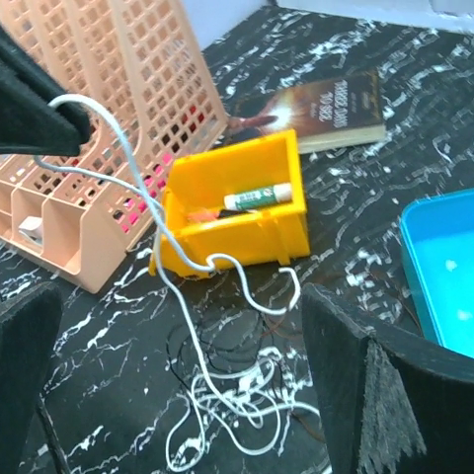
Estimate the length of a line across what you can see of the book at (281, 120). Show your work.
Actual size: about 20.4 cm
Edges: (227, 129), (381, 104)
Size in the image = sqrt((381 - 227)^2 + (129 - 104)^2) = 156 px
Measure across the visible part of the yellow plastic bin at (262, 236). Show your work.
Actual size: about 13.0 cm
Edges: (226, 147), (243, 264)
Size in the image = sqrt((243 - 226)^2 + (264 - 147)^2) = 118 px
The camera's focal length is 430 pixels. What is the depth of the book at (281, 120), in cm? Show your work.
Distance = focal length * actual size / size in the image = 430 * 20.4 / 156 = 56.2 cm
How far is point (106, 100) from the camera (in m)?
0.560
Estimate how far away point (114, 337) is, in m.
0.470
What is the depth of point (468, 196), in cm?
34.8
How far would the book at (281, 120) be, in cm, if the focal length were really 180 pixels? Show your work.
Distance = focal length * actual size / size in the image = 180 * 20.4 / 156 = 23.5 cm
